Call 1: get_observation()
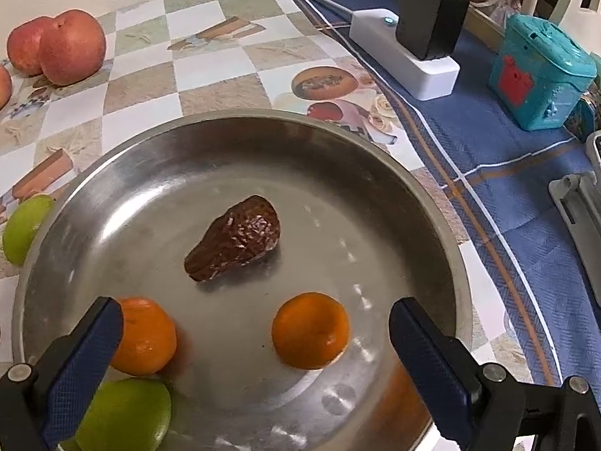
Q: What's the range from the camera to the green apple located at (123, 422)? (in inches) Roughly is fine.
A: 5 inches
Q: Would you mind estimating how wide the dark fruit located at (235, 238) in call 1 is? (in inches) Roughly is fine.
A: 1 inch
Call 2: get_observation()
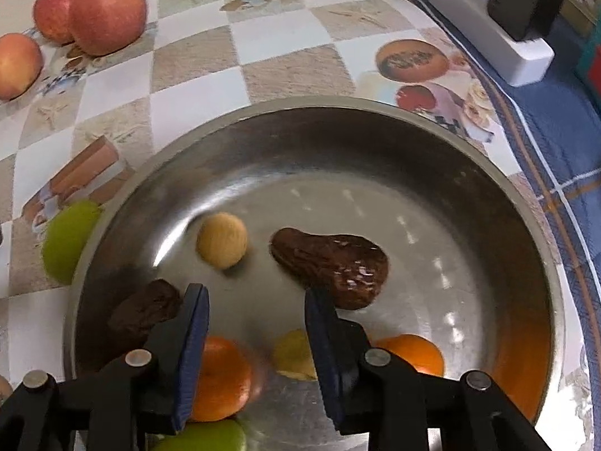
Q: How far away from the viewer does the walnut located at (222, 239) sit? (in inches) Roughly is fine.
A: 7 inches
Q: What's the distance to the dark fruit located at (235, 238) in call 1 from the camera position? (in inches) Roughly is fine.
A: 7 inches
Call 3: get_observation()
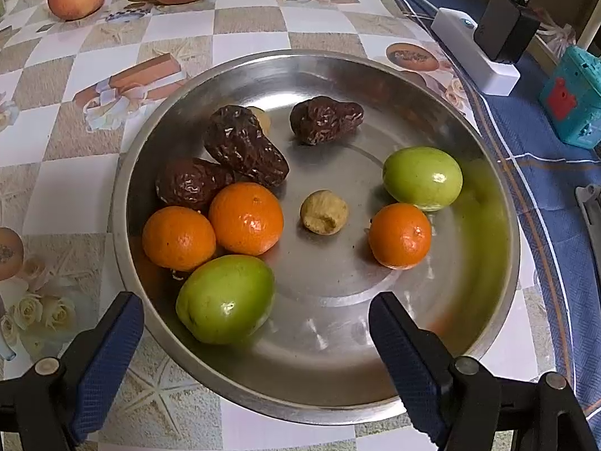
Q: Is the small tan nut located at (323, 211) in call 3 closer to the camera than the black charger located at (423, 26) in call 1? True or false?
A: true
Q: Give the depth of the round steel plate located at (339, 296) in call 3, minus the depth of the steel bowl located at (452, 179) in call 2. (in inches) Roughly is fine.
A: 1 inch
